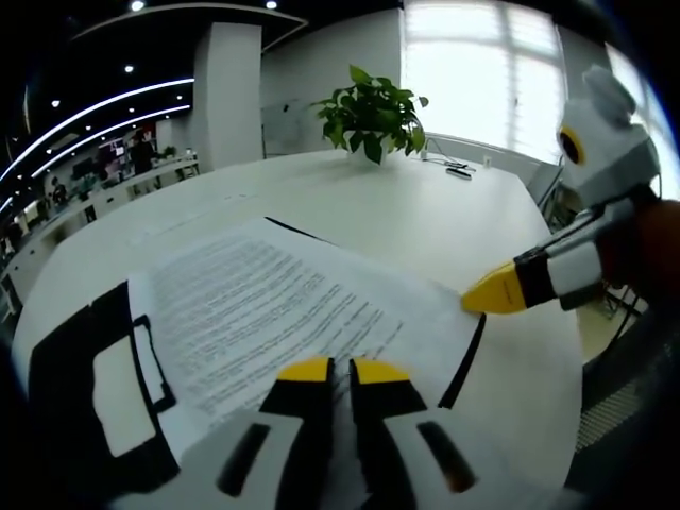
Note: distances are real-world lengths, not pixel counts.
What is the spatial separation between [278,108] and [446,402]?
3558 mm

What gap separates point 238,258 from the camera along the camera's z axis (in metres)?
0.205

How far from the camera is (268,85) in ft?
8.943

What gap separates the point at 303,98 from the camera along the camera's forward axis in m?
2.487

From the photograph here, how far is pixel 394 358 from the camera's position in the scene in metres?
0.116

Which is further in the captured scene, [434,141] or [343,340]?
[434,141]

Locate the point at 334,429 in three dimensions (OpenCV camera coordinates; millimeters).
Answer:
(-4, 82, 82)

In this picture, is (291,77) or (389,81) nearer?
(389,81)

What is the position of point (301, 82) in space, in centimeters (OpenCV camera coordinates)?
(-57.8, -240.2, 240.0)

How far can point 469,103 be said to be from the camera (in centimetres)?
150.9

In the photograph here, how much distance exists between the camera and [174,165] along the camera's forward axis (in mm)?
1807

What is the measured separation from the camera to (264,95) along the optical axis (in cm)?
283.4

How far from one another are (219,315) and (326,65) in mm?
3167

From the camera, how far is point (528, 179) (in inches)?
56.46

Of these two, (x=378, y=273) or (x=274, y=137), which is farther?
(x=274, y=137)

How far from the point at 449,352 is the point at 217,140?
2.791 meters

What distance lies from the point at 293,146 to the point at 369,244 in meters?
3.111

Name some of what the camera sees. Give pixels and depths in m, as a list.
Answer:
- top page (265,308): 0.151 m
